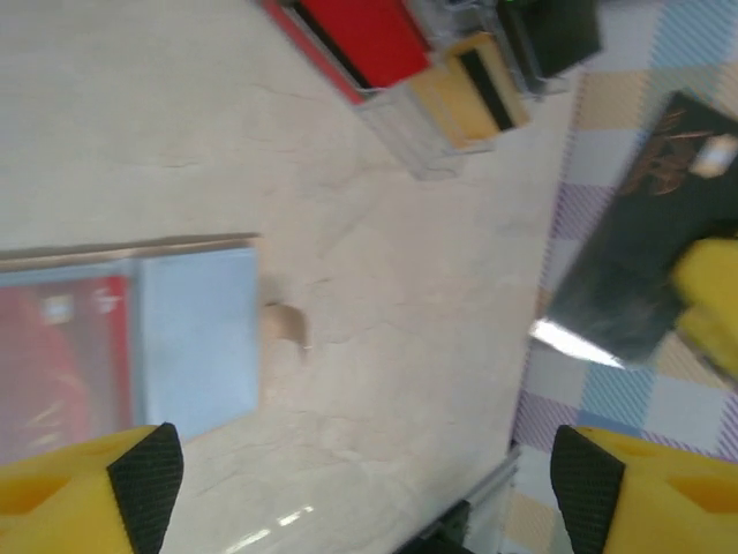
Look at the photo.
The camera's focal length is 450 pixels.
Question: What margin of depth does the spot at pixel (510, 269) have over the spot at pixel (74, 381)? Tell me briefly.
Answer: Around 389 millimeters, I think.

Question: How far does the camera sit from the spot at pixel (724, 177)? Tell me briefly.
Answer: It's 135 millimeters away.

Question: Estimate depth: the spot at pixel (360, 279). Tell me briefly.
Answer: Close to 332 millimeters.

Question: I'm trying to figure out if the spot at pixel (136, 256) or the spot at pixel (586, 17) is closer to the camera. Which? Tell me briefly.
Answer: I'd say the spot at pixel (136, 256).

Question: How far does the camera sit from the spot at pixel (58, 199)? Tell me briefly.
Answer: Roughly 174 millimeters from the viewpoint.

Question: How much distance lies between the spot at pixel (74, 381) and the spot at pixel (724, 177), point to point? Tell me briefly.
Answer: It comes to 242 millimeters.

